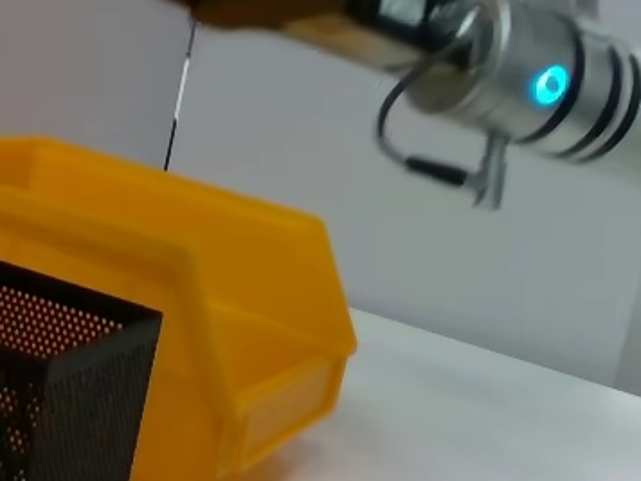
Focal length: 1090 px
dist the surface at (56, 146) to the trash can near (186, 305)? A rough figure will do. 21 centimeters
does the trash can near (186, 305) sit further than 30 centimeters away from the lens
(Y/N) Y
What's the z-distance of the surface at (632, 377) from the camera? A rough figure will do. 264 centimeters
If I'm looking through this camera, how far away is the surface at (6, 353)? A rough figure will do. 33 centimeters
